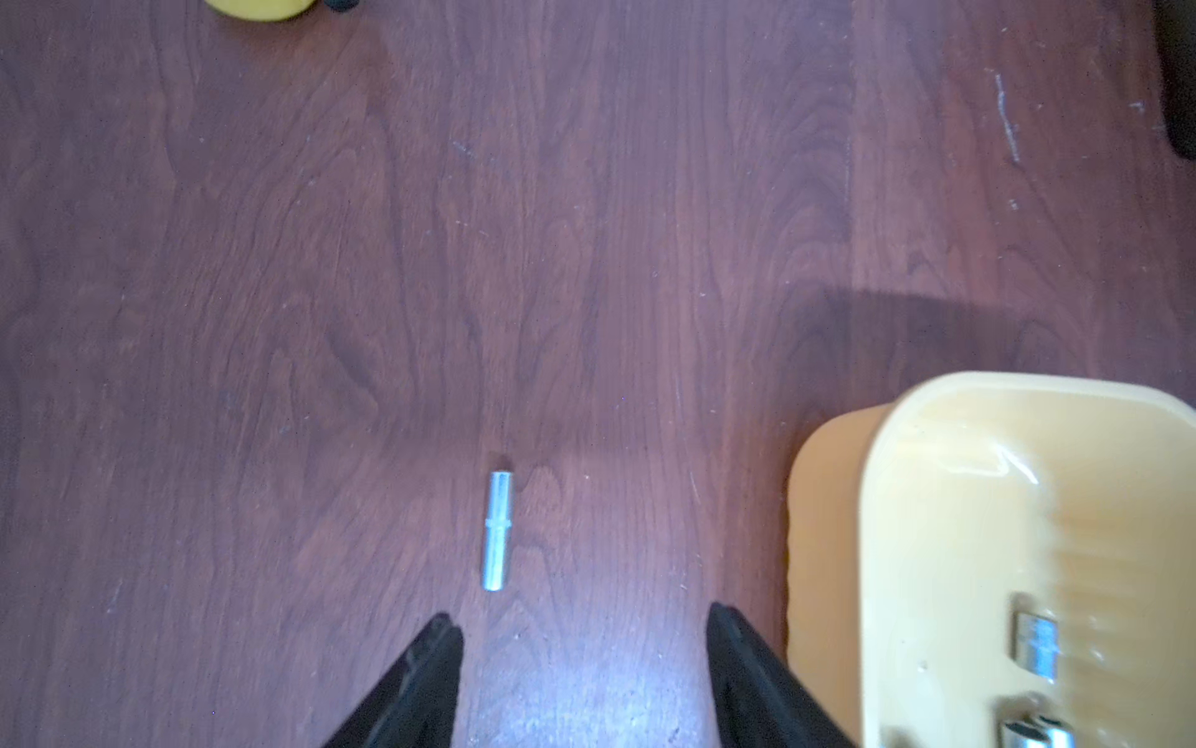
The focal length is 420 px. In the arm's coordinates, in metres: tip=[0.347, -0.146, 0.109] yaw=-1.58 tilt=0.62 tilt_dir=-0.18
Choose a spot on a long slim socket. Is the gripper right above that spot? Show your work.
Long slim socket: pixel (500, 479)
Going straight down, the gripper lands at: (565, 527)
Error right in the picture ≈ -0.028 m
Error up in the picture ≈ 0.022 m
Picture right, in the arm's axes = (cos(yaw), sin(yaw)) = (cos(-1.58), sin(-1.58)) = (-0.009, -1.000)
Picture up, in the arm's axes = (-sin(yaw), cos(yaw)) = (1.000, -0.009)
Move = error right × picture right + error up × picture up = -0.028 × (-0.009, -1.000) + 0.022 × (1.000, -0.009) = (0.022, 0.028) m
New position = tip + move = (0.347, -0.146) + (0.022, 0.028) = (0.369, -0.118) m
Length of the move = √(0.022² + 0.028²) = 0.036 m
Lined up (within 0.02 m)? 0.036 ≥ 0.02, so no
